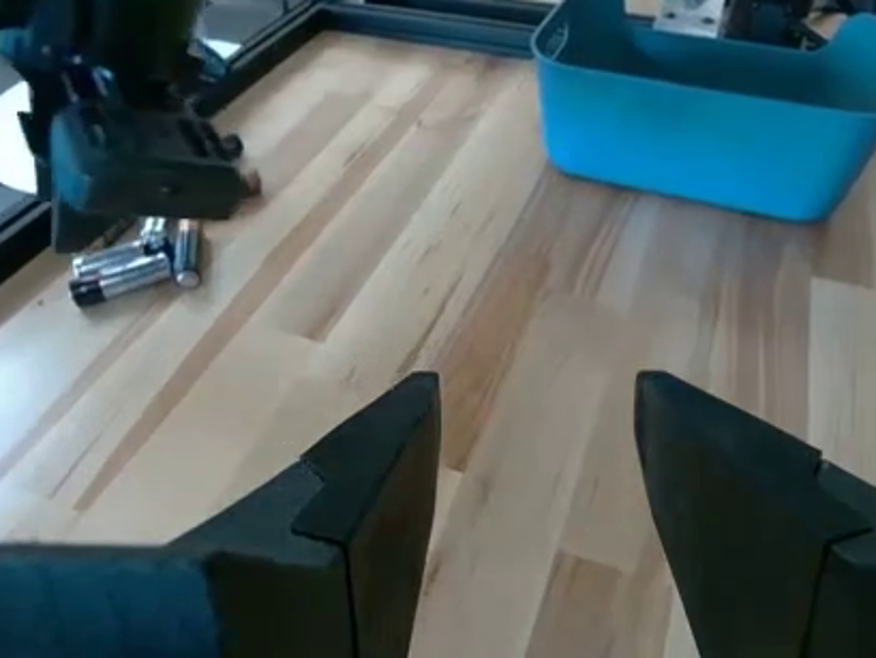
Operator: Give me the range from the camera to the battery seen at (116, 281). (Unit: meters) Round it.
Robot: Maybe 0.36 m.
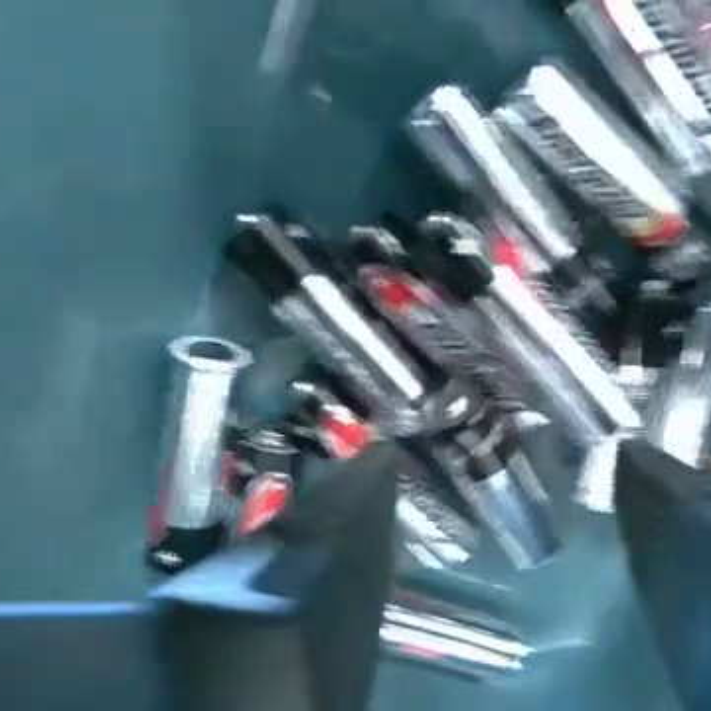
Operator: Give me the range from the camera to the silvery battery seen at (603, 160). (Unit: meters) Round it.
Robot: Maybe 0.11 m.
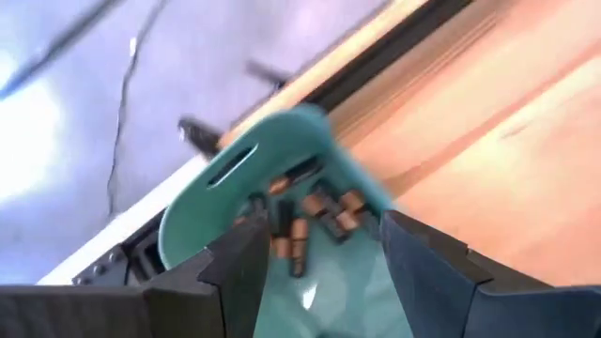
Operator: Give me the range from the camera to the copper-and-black battery seen at (310, 167). (Unit: meters) Round it.
Robot: Maybe 0.26 m.
